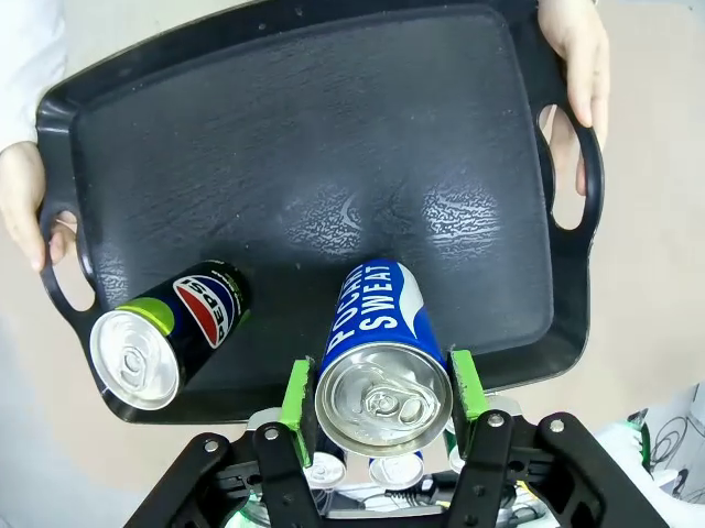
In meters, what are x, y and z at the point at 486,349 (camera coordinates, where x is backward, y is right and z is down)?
(-0.298, 0.106, 0.063)

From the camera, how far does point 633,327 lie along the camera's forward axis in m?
0.45

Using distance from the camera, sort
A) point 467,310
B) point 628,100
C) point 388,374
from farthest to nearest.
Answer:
point 628,100
point 467,310
point 388,374

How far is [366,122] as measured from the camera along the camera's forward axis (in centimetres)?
26.4

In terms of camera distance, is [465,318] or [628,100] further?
[628,100]

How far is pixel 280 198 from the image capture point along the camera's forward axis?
27.9cm

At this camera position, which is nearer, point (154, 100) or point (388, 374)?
point (388, 374)

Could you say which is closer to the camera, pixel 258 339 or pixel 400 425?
pixel 400 425

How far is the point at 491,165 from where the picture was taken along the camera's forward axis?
10.46 inches

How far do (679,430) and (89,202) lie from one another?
7.904 feet

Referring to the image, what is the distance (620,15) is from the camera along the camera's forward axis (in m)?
0.35

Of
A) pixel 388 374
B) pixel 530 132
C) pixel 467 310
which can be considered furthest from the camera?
pixel 467 310

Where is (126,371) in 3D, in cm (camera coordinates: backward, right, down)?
(-18.6, -12.1, 5.5)

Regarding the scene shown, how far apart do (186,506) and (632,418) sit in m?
0.85

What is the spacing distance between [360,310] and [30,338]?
2.057 ft

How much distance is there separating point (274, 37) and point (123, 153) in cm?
14.9

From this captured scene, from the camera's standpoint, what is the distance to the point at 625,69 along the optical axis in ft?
1.20

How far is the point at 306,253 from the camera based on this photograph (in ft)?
0.94

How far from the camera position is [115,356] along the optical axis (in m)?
0.18

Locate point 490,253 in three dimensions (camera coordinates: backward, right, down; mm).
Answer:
(-280, 102, -11)

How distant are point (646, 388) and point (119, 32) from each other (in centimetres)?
88.5

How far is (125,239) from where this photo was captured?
0.958 feet

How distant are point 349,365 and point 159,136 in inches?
9.65
